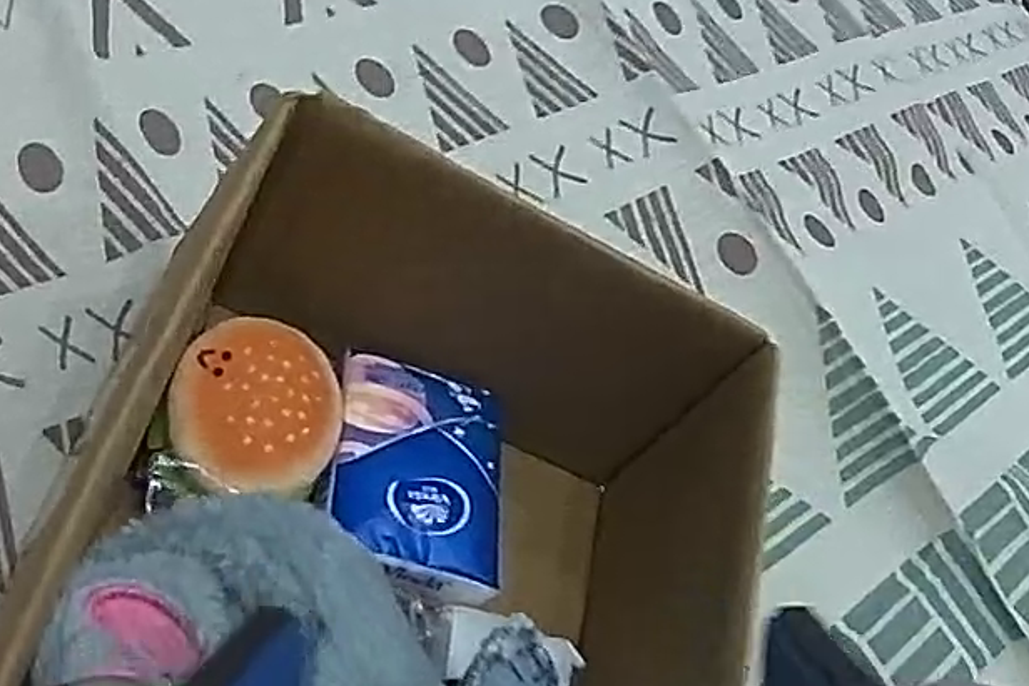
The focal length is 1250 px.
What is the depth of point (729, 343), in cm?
35.0
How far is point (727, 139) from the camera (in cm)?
54.7
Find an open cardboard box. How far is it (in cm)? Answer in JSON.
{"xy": [667, 426], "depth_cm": 37.9}
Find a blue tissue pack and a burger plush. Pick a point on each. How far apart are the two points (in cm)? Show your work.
Blue tissue pack: at (418, 493), depth ≈ 34.1 cm
Burger plush: at (256, 413), depth ≈ 32.4 cm
Gap in the image plane ≈ 4.7 cm
Depth gap = 34.1 − 32.4 = 1.7 cm
Straight-line distance = √(gap in the image plane² + depth gap²) = √(4.7² + 1.7²) = 5.0 cm
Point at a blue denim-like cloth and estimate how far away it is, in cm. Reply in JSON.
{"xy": [518, 675], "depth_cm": 27.2}
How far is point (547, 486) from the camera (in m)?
0.397
